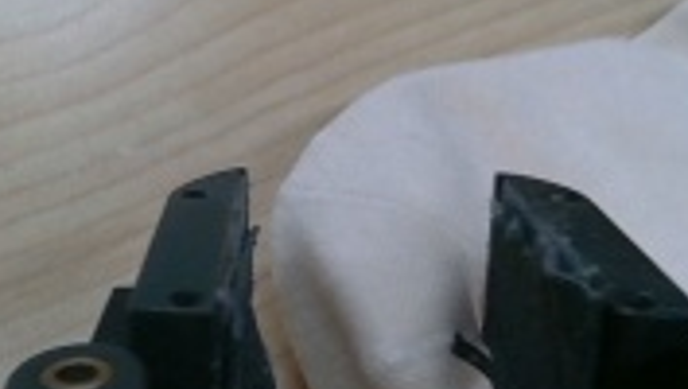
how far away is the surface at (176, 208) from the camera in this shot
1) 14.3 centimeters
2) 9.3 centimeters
2

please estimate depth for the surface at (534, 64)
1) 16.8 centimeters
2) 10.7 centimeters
1

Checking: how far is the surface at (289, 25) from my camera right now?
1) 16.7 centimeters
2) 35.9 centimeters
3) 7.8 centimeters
1

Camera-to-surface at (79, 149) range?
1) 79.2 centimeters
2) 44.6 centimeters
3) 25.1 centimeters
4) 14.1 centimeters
4

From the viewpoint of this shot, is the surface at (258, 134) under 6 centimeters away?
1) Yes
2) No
2

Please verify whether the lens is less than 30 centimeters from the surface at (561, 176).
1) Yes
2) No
1

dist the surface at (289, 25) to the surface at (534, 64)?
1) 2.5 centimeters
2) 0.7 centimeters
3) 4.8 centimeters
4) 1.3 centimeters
3

